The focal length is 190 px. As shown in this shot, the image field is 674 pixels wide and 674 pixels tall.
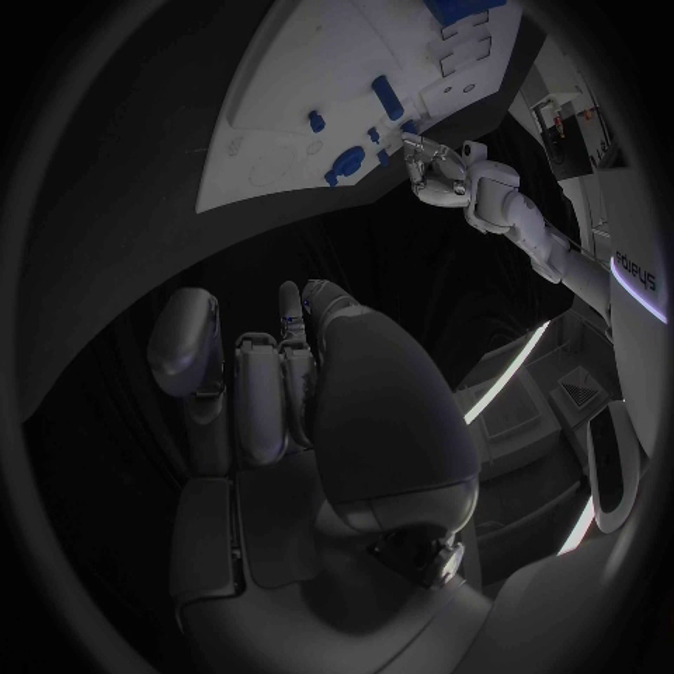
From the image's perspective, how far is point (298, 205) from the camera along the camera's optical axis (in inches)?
14.80

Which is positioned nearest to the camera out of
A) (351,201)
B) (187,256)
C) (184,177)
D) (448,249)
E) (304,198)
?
(184,177)

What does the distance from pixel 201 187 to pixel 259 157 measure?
0.069 m

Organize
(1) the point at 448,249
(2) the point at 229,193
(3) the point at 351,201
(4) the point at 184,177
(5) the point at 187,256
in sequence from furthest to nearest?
(1) the point at 448,249, (3) the point at 351,201, (5) the point at 187,256, (2) the point at 229,193, (4) the point at 184,177

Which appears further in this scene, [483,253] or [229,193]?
[483,253]

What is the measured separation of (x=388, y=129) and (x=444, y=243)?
81.2 cm

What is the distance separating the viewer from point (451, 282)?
0.914m

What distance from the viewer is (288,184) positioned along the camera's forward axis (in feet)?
0.849

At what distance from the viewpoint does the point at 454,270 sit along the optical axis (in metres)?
0.892

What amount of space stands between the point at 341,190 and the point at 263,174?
0.303 metres

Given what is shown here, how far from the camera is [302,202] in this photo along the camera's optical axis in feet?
1.238

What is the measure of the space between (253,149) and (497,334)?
1.586m

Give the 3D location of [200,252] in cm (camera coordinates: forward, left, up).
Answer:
(26.4, 23.2, 11.8)

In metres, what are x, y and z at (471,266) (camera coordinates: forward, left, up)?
(0.892, -0.796, 0.329)

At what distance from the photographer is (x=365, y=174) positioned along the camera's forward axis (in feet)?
1.300

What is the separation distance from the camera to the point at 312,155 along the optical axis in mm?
218

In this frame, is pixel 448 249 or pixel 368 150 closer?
pixel 368 150

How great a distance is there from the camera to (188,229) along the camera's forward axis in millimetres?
194

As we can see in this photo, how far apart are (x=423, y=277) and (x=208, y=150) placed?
0.995 meters

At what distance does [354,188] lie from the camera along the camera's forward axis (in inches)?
18.81

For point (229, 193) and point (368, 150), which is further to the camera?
point (368, 150)

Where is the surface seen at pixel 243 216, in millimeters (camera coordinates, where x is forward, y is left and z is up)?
(274, 154, 164)

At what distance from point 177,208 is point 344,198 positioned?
47.9 cm
